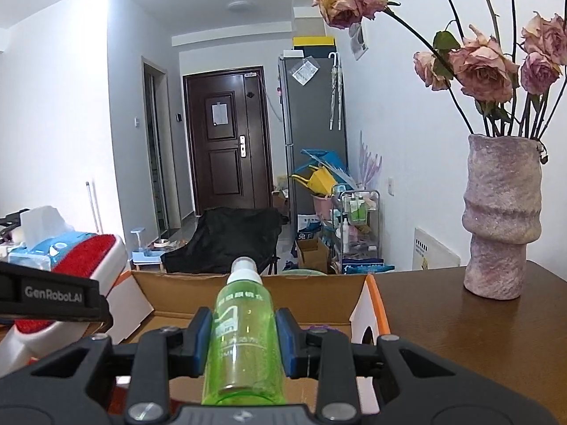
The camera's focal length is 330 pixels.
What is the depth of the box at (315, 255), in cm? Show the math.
Actual span ≈ 22.0 cm
Opposite edges: (298, 255), (329, 255)
Span in pixels = 329 − 298 = 31 px
Depth = focal length × actual span / span in pixels = 330 × 22.0 / 31 = 234.2 cm
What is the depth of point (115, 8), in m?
2.373
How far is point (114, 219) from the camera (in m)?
2.721
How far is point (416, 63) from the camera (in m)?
0.406
